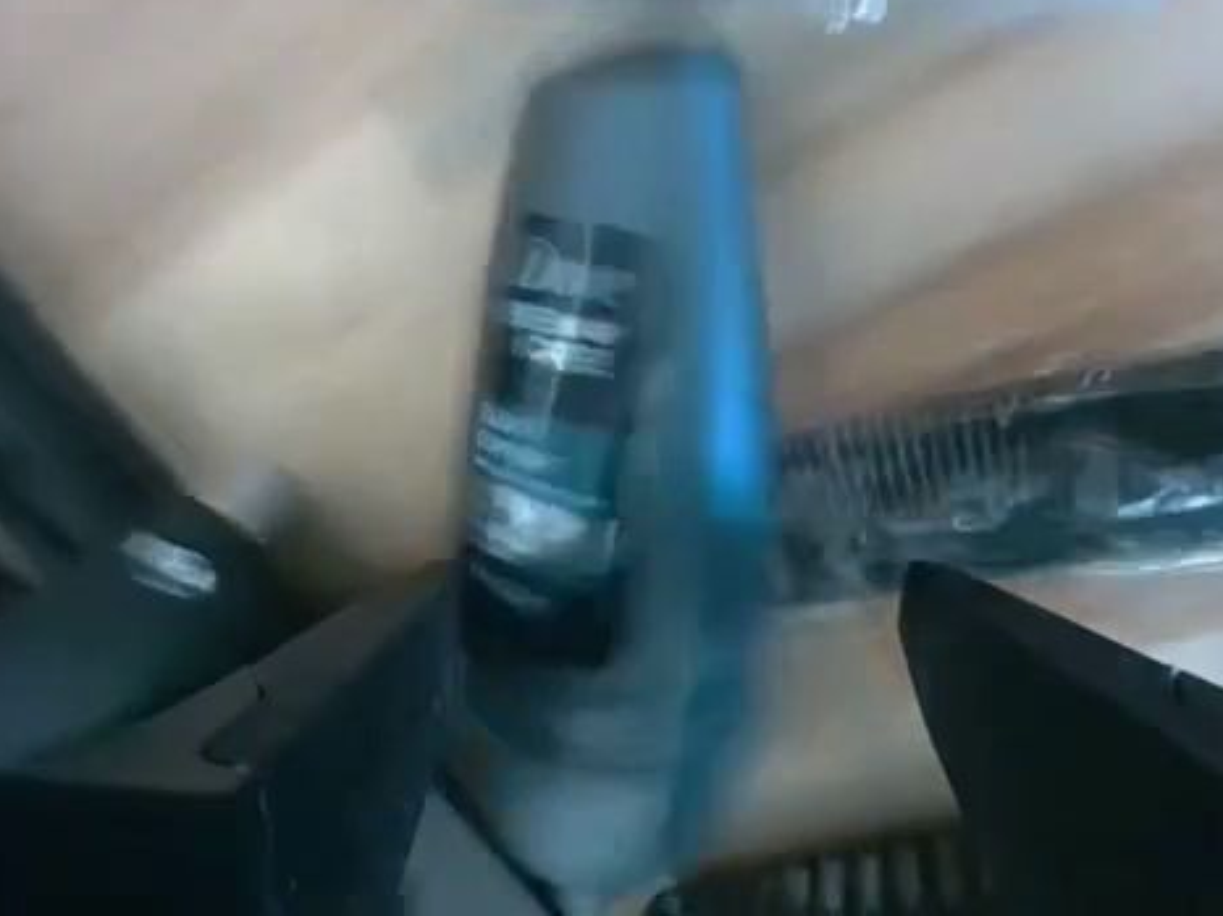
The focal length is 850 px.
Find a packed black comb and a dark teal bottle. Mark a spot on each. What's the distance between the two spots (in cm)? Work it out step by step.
Packed black comb: at (1087, 458), depth ≈ 11.6 cm
Dark teal bottle: at (615, 421), depth ≈ 9.7 cm
Difference in the image plane ≈ 6.5 cm
Depth difference = 11.6 - 9.7 = 1.9 cm
Distance = √(difference in the image plane² + depth difference²) = √(6.5² + 1.9²) = 6.8 cm
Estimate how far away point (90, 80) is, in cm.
12.0
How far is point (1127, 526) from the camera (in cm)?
12.0
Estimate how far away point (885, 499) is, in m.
0.12
